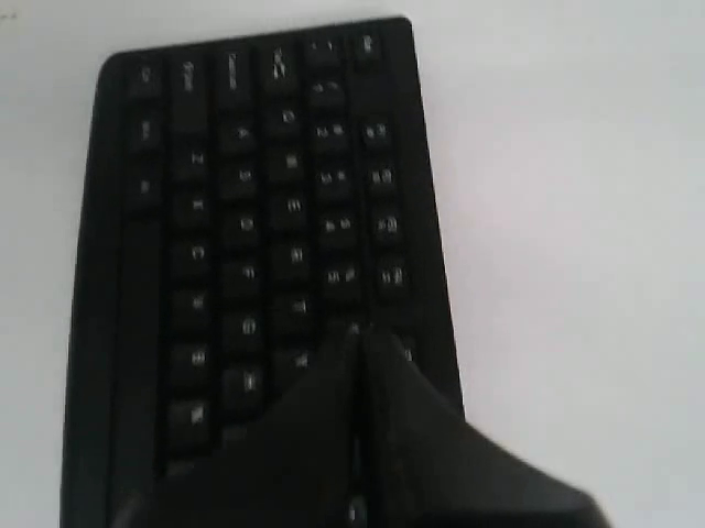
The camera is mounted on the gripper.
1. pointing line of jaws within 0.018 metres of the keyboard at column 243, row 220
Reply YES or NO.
NO
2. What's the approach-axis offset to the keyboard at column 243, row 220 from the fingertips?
0.099 metres
